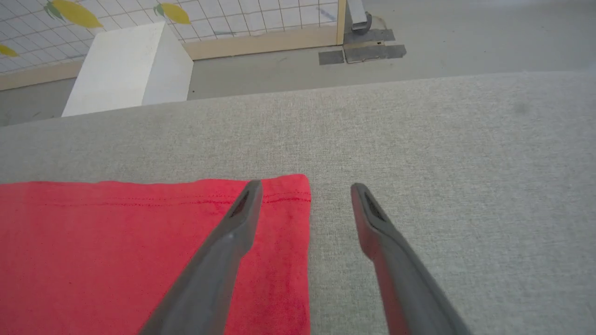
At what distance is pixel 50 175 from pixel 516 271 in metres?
0.370

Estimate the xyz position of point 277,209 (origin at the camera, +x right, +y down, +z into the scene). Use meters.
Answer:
(-0.015, 0.031, 0.162)

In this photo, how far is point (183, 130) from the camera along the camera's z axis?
0.206 m

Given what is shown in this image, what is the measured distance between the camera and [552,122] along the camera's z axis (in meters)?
0.177

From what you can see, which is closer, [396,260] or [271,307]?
[396,260]

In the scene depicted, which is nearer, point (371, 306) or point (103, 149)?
point (371, 306)

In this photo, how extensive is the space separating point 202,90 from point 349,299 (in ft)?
2.443

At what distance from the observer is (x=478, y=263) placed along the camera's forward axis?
0.457 feet

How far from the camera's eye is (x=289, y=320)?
5.22 inches

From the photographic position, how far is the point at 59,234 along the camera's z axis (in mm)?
171

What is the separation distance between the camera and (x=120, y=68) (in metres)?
0.569

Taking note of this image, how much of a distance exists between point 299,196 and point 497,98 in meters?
0.192

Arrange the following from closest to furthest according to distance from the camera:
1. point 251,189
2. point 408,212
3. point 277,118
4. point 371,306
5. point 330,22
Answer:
point 251,189 < point 371,306 < point 408,212 < point 277,118 < point 330,22

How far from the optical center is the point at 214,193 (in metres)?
0.171

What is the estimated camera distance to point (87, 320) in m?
0.142

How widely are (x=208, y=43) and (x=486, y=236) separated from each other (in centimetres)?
79.0

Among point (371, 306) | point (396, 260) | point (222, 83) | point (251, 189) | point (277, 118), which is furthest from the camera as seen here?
point (222, 83)

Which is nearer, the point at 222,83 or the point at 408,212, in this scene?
the point at 408,212

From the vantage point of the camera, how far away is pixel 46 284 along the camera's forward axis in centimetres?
15.6

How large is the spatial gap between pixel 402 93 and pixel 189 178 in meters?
0.196

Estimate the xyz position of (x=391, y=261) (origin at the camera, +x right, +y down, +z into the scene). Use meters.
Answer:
(0.029, 0.030, 0.071)

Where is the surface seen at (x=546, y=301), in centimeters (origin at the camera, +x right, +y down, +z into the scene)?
(14.9, 8.1, 12.8)

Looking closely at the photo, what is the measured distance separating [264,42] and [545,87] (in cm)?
66.4
